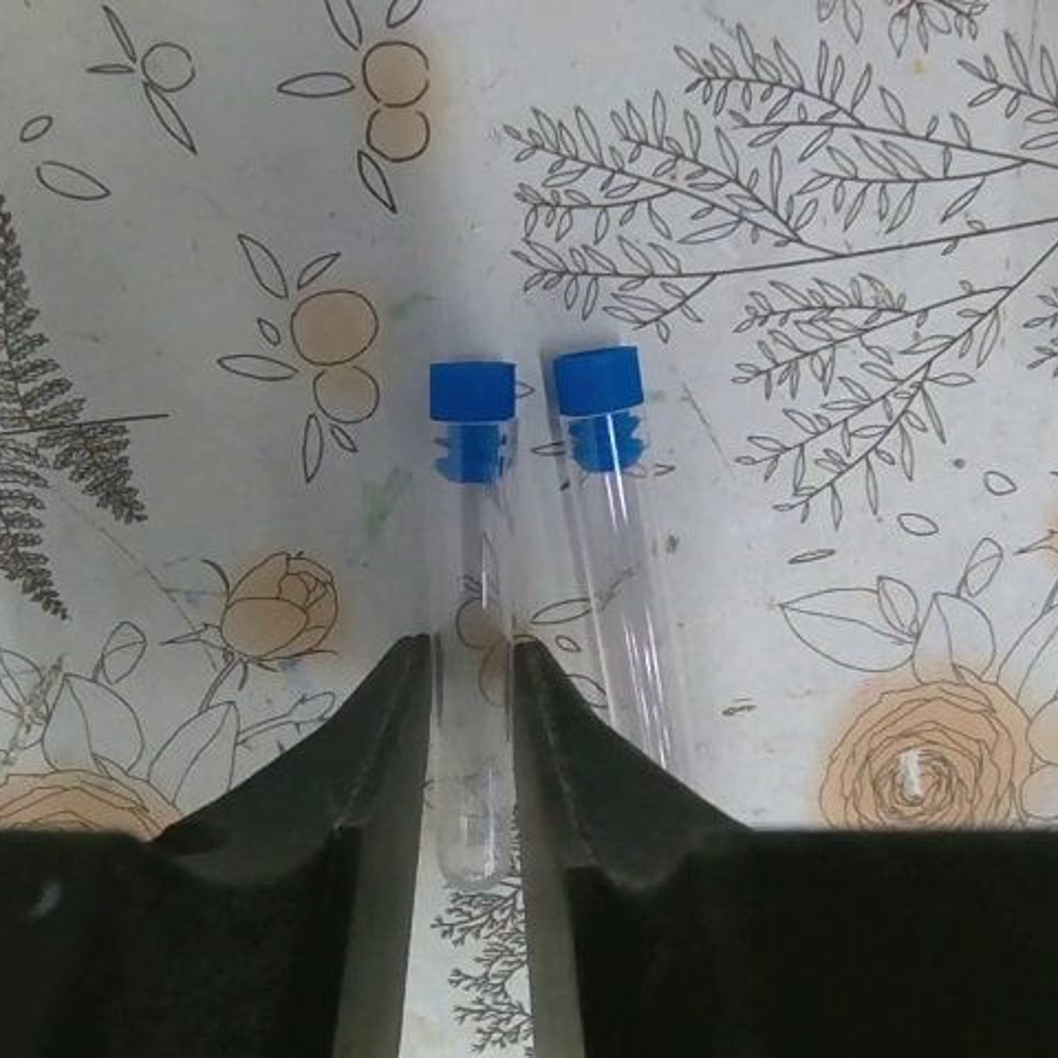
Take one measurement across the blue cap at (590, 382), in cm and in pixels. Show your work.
Physical span ≈ 1.2 cm
Endpoints: (556, 388), (639, 375)
Apparent span = √((639 − 556)² + (388 − 375)²) = 84 px
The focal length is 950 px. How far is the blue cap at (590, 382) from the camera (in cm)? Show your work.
Depth = focal length × physical span ÷ apparent span = 950 × 1.2 ÷ 84 = 13.6 cm
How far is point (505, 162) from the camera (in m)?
0.138
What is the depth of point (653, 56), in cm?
13.8
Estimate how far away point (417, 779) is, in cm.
14.7
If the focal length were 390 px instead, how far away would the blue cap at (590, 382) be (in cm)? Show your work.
Depth = focal length × physical span ÷ apparent span = 390 × 1.2 ÷ 84 = 5.6 cm
